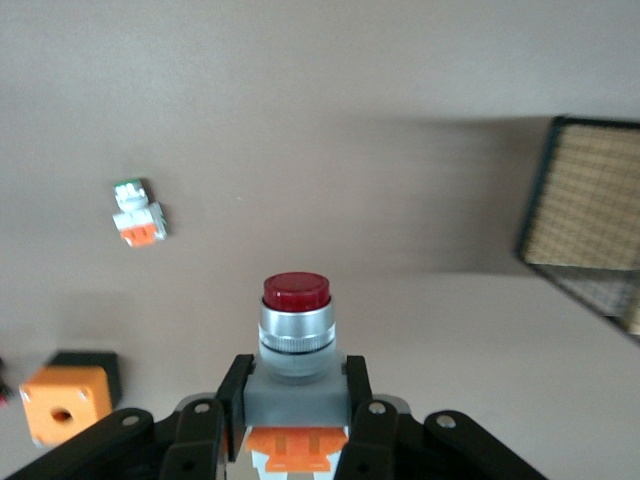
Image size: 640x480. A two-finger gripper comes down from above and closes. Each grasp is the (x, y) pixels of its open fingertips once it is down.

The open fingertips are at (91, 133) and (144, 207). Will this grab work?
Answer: No

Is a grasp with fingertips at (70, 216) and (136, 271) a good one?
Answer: No

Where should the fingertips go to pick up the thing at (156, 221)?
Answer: [[112, 176], [164, 244]]

